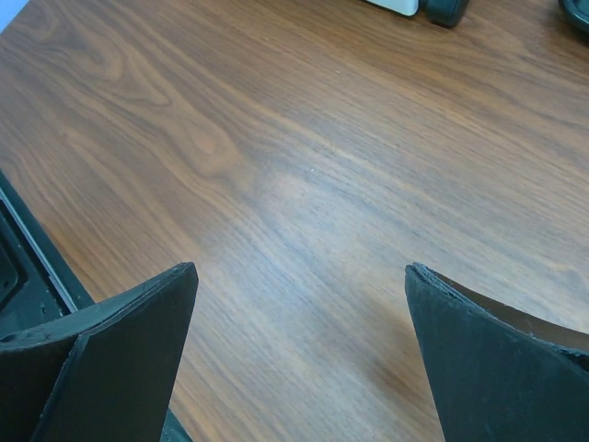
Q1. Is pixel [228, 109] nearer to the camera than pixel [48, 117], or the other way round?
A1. pixel [228, 109]

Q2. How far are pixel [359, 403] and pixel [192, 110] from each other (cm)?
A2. 29.2 cm

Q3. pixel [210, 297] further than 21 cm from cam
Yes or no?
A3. yes

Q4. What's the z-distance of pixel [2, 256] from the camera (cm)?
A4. 35.6 cm

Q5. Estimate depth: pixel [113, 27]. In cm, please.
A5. 42.3 cm

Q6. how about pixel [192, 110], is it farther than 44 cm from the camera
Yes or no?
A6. no

